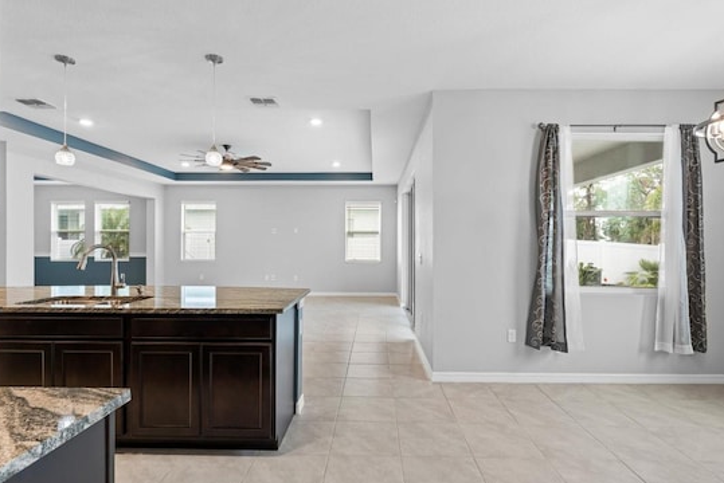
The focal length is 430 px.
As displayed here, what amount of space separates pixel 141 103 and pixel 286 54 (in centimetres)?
225

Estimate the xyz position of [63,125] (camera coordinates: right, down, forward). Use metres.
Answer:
(-3.78, -1.47, 5.53)

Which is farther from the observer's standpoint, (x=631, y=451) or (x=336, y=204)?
(x=336, y=204)

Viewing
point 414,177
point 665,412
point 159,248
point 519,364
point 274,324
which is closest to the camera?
point 274,324

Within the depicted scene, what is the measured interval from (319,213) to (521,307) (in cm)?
660

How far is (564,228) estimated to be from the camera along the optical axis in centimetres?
386

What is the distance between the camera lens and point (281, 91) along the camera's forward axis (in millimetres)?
4202

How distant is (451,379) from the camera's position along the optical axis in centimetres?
396

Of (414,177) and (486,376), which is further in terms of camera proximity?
(414,177)

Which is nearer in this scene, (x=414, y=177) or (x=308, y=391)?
(x=308, y=391)

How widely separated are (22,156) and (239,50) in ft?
15.6

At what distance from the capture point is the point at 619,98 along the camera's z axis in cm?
397

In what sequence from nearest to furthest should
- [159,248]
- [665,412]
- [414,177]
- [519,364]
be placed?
[665,412] < [519,364] < [414,177] < [159,248]

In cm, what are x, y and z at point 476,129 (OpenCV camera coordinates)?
(107, -105, 401)

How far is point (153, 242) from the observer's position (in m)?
9.79

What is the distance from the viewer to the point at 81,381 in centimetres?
259

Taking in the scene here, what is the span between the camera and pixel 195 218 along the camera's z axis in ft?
33.4

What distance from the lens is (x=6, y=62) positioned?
3.56 metres

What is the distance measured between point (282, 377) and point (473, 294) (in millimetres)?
1988

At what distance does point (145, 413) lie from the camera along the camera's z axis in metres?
2.60

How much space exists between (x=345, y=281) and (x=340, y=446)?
7265 mm

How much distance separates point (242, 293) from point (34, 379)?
1.30 meters

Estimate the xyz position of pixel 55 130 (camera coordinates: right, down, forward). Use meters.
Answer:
(-4.04, -1.46, 5.76)
